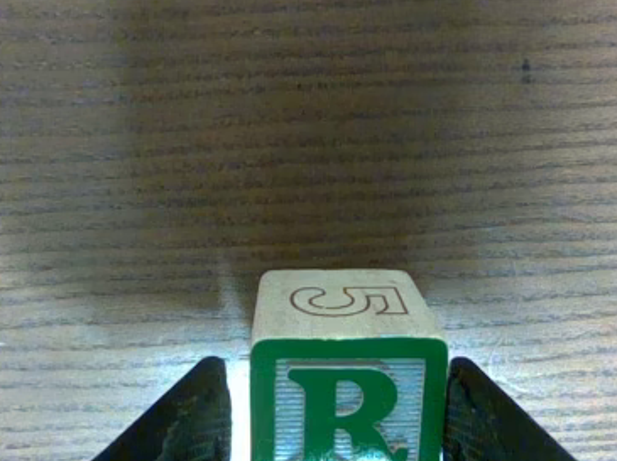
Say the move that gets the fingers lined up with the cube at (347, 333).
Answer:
0.3 cm right, 1.8 cm up.
